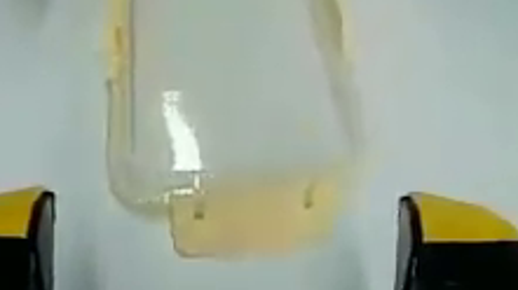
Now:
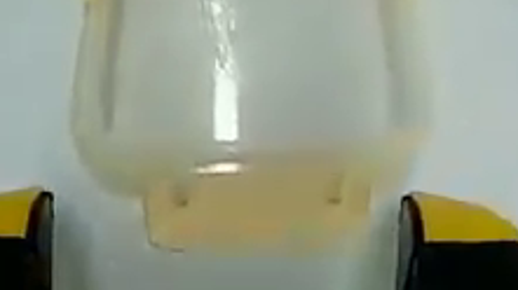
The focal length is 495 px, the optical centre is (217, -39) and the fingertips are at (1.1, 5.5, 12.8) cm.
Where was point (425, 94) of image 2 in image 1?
[366, 126]
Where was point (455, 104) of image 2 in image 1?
[391, 130]
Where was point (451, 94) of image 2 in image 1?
[386, 124]
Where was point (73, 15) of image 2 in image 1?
[95, 90]
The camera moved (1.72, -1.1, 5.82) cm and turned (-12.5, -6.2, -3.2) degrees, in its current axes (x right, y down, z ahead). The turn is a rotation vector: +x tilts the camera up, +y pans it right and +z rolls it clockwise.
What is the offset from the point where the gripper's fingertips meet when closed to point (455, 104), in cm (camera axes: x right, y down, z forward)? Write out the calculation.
Match in image 1: (391, 130)
Lens distortion: too large to triangulate
Estimated depth ≈ 14.8 cm
Right of the camera ≈ 8.0 cm
Down from the camera ≈ 4.8 cm
Offset = (right, down, depth) - fingertips = (8.0, 4.8, 14.8) - (1.1, 5.5, 12.8) = (6.9, -0.7, 2.0) cm
Is that point where the fingertips would close? no
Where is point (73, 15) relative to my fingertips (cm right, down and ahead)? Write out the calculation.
Match in image 1: (95, 90)
Lens distortion: small
With the camera's turn undone = (95, 90) rotated by (12.5, 6.2, 3.2) degrees = (150, -27)
Shift in x = 150 - 73 = 77 px
Pixels from centre = 150 - 217 = -67 px
Depth = (focal length × move right - pixels from centre × move ahead) / shift = (495 × 1.72 - (-67) × 5.82) / 77 = (851.4 - (-389.94)) / 77 = 1241.34 / 77 = 16.1 cm
Right of the camera = (x - centre x) × depth / focal length = (73 - 217) × 16.1 / 495 = -4.7 cm
Down from the camera = (y - centre y) × depth / focal length = (15 - (-39)) × 16.1 / 495 = 1.8 cm
Offset = (right, down, depth) - fingertips = (-4.7, 1.8, 16.1) - (1.1, 5.5, 12.8) = (-5.8, -3.7, 3.3) cm
Is that point where the fingertips would close? no
